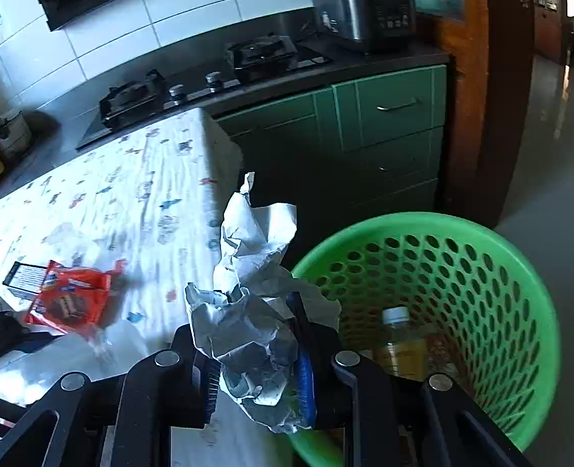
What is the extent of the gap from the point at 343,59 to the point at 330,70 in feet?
0.313

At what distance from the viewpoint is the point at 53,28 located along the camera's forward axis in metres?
0.694

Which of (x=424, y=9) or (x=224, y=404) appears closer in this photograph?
(x=224, y=404)

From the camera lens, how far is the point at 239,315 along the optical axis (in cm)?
10.0

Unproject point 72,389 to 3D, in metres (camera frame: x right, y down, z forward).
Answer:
(-0.053, 0.041, 0.058)

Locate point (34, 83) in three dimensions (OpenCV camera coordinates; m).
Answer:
(-0.996, -0.602, 0.837)

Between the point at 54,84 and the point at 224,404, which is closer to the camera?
the point at 224,404

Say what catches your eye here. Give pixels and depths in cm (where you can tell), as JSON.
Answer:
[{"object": "basket", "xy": [523, 283]}, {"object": "crumpled paper", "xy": [254, 323], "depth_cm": 9.9}]

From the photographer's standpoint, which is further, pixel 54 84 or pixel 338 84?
pixel 54 84

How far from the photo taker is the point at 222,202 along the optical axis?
0.383 meters

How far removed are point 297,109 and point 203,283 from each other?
1.939 ft

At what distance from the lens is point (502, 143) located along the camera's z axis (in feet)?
2.781

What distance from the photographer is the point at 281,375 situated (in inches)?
3.80

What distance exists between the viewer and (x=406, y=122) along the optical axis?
84.8 cm

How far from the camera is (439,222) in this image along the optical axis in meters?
0.301

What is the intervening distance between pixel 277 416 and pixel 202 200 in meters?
0.306

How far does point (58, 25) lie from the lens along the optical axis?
2.282 ft

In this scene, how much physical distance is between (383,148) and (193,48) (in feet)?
2.547
